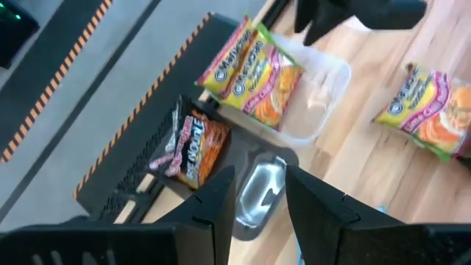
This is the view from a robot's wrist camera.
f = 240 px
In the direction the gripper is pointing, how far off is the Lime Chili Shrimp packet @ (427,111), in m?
0.229 metres
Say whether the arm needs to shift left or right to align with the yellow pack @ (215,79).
Left
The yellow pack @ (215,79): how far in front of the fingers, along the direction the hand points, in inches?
10.9 inches
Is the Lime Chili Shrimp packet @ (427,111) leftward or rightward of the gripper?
Right
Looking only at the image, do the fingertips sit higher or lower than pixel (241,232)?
Higher
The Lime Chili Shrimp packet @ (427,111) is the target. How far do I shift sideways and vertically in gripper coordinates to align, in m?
Right: 0.259 metres and down: 0.028 metres
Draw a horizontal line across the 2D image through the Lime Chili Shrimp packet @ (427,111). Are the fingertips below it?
Yes
